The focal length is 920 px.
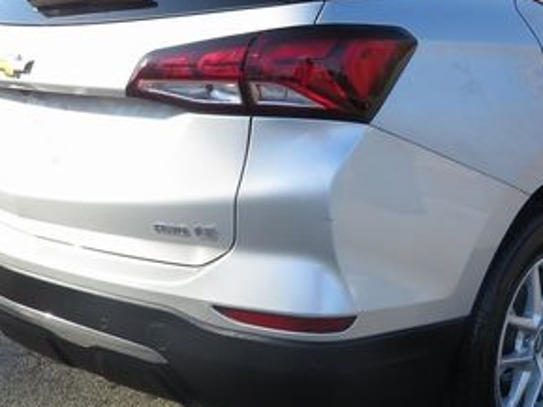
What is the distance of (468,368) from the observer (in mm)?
2494

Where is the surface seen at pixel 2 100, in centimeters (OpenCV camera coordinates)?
(-79, -31, 279)

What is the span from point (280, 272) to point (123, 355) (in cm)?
52

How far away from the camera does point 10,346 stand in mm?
3873

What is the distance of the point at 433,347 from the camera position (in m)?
2.37

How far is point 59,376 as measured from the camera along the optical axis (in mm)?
3566

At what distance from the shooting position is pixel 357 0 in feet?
7.32

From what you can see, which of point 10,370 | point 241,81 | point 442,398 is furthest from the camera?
point 10,370

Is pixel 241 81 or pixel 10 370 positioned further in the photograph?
pixel 10 370

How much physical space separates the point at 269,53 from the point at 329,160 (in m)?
0.29

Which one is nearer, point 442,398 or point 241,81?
point 241,81

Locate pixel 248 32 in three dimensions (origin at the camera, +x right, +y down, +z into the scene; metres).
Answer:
(-0.05, -0.40, 2.17)

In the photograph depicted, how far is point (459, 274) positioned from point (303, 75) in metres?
0.69

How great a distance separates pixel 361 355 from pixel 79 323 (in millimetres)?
768

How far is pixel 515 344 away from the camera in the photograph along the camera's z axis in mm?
2741

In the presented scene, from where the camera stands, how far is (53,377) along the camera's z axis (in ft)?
11.7

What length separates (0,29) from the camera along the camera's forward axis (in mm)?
2842

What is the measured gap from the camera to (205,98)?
7.22 ft

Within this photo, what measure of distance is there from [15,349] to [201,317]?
5.95ft

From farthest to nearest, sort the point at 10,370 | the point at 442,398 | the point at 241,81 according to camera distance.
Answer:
the point at 10,370, the point at 442,398, the point at 241,81

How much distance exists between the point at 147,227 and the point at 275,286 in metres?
0.38

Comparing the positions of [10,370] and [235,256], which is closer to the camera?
[235,256]

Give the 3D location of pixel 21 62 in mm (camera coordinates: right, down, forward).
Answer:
(-698, -398, 2648)
